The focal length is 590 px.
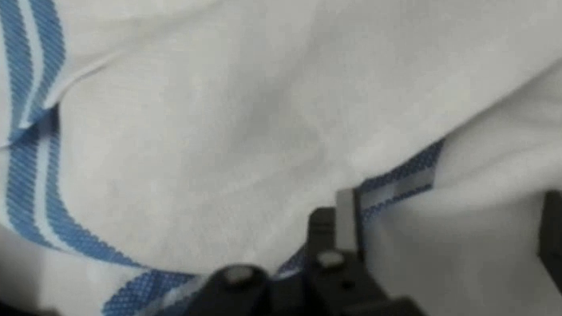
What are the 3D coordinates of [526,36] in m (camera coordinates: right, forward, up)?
(0.060, 0.137, 0.030)

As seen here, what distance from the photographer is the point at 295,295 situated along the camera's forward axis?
0.122 meters

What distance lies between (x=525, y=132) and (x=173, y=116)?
0.335ft

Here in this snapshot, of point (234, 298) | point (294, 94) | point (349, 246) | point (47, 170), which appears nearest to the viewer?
point (234, 298)

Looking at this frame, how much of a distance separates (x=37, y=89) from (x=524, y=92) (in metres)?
0.165

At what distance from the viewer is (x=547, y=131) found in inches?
6.21

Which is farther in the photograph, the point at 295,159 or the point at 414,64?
the point at 295,159

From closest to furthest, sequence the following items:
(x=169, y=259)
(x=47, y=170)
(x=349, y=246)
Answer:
(x=349, y=246) < (x=169, y=259) < (x=47, y=170)

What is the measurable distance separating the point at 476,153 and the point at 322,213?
4.9 centimetres

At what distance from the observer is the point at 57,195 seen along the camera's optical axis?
0.195 m

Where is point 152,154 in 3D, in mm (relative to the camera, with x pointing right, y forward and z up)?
(-38, 181, 1)

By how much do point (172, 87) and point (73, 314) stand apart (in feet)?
0.496

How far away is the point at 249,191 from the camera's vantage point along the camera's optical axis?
0.589 ft

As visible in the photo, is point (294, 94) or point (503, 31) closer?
point (503, 31)

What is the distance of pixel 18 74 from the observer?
0.228m

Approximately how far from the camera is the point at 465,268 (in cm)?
17.0

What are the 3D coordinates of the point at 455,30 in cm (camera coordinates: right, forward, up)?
(4.3, 14.2, 3.2)

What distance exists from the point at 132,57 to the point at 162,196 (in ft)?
0.145

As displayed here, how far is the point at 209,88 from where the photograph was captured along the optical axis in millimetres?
173

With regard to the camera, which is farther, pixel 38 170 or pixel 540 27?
pixel 38 170

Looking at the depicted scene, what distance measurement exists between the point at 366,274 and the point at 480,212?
0.198ft

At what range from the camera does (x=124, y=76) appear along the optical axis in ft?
0.605

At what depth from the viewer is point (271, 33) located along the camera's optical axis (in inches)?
6.44
